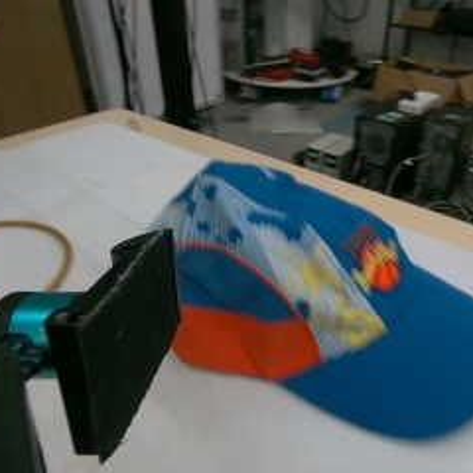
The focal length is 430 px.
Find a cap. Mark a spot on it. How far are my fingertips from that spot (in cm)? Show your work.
Where the fingertips would meet: at (329, 261), depth ≈ 11.2 cm
Cap: at (318, 314), depth ≈ 24.8 cm
Forward = object depth − fingertip depth = 24.8 − 11.2 = 13.6 cm
Right of the fingertips ≈ 0.4 cm
Down from the fingertips ≈ 3.9 cm
Total distance = √(forward² + right² + down²) = √(13.6² + 0.4² + 3.9²) = 14.2 cm
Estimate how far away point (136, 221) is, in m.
0.41
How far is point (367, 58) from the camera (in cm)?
320.1
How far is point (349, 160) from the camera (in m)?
1.71
